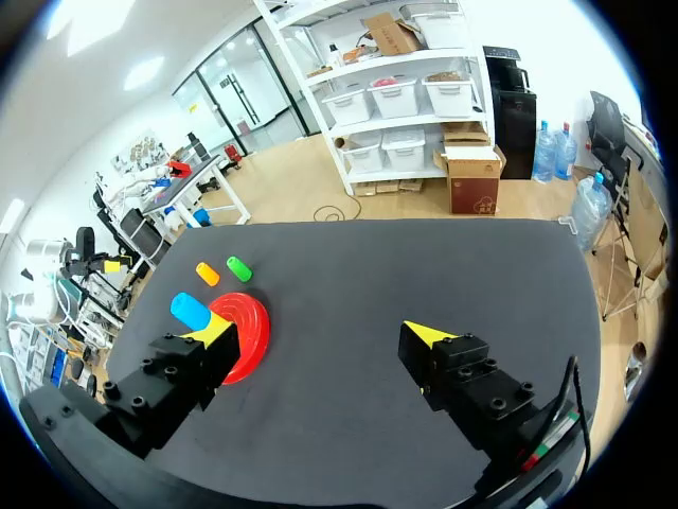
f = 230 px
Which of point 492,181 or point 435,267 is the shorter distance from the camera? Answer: Checking point 492,181 against point 435,267, the one with less depth is point 435,267.
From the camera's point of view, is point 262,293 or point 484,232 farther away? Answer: Checking point 484,232 against point 262,293, the farther from the camera turns out to be point 262,293.
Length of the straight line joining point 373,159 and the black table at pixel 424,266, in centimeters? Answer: Between point 373,159 and the black table at pixel 424,266, the distance is 140.9 centimeters.
